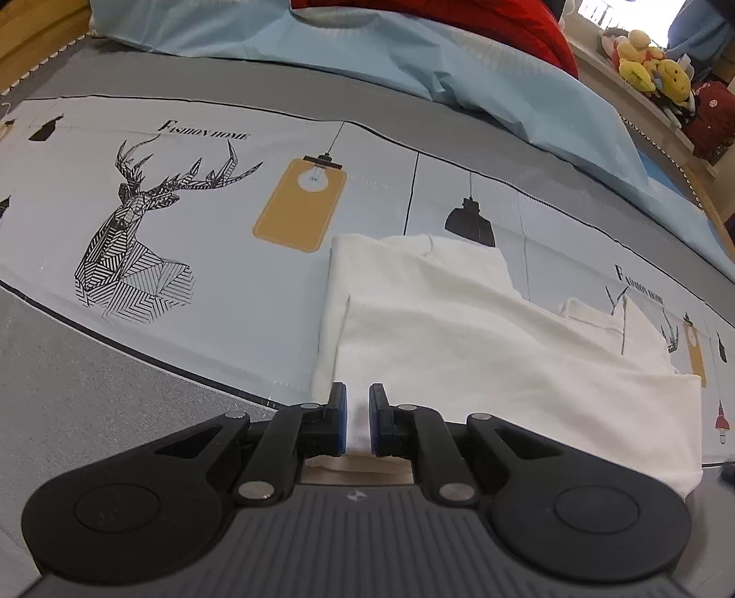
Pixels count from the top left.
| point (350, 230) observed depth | 29.2 cm |
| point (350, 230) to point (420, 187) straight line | 10.4 cm |
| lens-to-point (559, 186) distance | 41.7 cm |
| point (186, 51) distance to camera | 41.7 cm |
